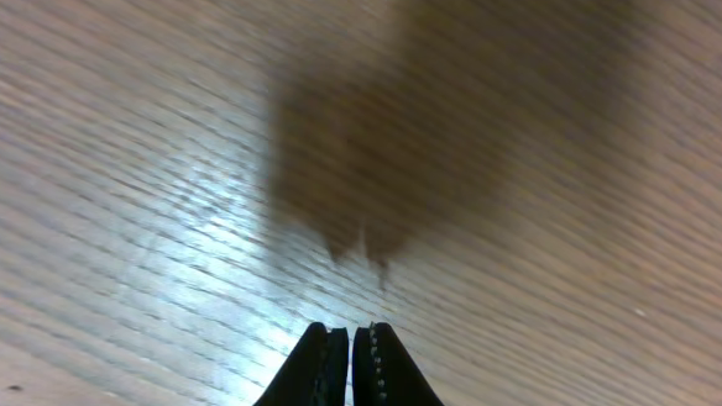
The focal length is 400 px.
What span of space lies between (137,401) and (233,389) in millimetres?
31

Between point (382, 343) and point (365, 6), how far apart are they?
0.079 m

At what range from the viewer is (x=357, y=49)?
0.101 meters

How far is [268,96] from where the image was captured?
103mm

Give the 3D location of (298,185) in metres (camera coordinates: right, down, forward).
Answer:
(-0.017, -0.005, 0.110)

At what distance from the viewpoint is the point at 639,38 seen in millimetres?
105

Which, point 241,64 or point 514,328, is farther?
point 514,328

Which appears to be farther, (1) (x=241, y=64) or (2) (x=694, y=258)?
(2) (x=694, y=258)

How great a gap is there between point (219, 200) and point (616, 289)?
0.398 feet

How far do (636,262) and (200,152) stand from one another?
0.130 meters

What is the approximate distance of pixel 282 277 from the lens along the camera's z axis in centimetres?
11.6

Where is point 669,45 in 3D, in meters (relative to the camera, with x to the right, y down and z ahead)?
(0.080, -0.041, 0.106)

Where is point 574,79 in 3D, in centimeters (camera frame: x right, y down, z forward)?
(5.6, -3.3, 10.7)

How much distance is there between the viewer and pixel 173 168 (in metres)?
0.106

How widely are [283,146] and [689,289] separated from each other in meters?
0.131

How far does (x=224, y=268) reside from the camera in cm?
11.4

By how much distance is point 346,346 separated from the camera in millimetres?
86

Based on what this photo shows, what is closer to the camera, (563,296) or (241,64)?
(241,64)

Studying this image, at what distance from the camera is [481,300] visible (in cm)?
12.2

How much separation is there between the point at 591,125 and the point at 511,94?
0.025 meters

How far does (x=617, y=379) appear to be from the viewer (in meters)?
0.133
